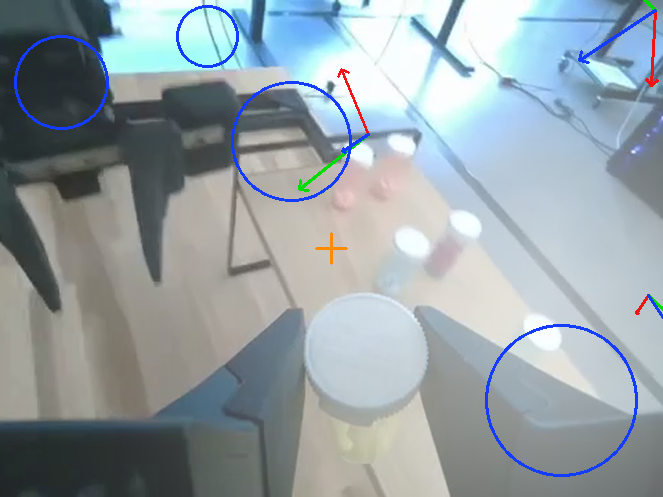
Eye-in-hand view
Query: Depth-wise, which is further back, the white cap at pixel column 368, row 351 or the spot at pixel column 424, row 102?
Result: The spot at pixel column 424, row 102.
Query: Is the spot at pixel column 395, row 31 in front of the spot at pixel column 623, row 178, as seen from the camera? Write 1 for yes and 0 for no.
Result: 0
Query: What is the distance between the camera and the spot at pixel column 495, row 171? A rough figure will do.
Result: 2.3 m.
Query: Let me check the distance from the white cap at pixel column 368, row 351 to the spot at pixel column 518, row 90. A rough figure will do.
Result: 3.3 m.
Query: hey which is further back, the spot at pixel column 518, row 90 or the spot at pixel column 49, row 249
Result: The spot at pixel column 518, row 90.
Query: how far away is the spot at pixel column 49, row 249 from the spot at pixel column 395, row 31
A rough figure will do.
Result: 3.2 m.
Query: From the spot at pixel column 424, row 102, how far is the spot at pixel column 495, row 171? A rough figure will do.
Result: 0.6 m.
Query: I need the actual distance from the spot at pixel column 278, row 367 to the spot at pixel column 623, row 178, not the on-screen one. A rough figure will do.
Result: 2.9 m.
